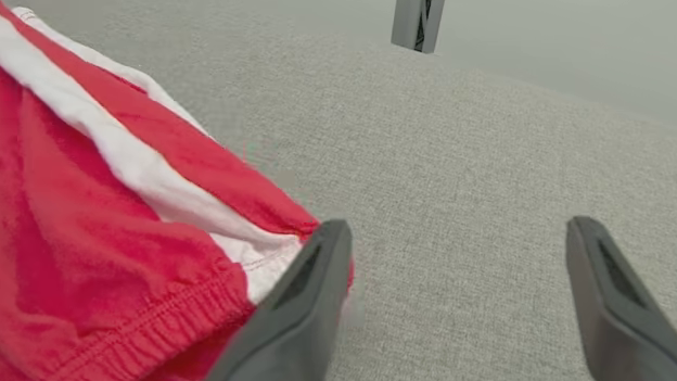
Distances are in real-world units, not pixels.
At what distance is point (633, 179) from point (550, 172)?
6.1 cm

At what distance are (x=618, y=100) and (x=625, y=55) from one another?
5.7cm

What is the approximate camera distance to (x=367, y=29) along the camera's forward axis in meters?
0.64

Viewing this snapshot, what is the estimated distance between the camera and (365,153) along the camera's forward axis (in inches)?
12.17

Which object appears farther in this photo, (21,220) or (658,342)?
(21,220)

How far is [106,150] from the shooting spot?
20.0 centimetres

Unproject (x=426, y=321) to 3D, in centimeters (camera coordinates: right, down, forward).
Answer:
(3.8, 5.6, 23.1)

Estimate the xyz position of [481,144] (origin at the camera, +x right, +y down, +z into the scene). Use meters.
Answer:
(0.090, -0.029, 0.329)

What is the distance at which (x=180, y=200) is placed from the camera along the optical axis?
19.2cm

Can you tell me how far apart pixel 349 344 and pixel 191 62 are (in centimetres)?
22.0

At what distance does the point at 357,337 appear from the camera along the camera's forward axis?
0.734ft

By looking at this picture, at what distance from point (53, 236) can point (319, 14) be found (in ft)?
1.71

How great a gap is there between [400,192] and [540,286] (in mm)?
87

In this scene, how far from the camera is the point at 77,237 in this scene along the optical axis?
7.19 inches

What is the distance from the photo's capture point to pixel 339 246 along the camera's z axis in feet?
0.33

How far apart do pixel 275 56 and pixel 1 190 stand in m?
0.20

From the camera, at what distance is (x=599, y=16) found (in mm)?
547

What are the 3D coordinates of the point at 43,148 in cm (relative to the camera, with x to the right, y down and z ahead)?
(-10.2, -1.6, 20.9)

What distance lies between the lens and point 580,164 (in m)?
0.33
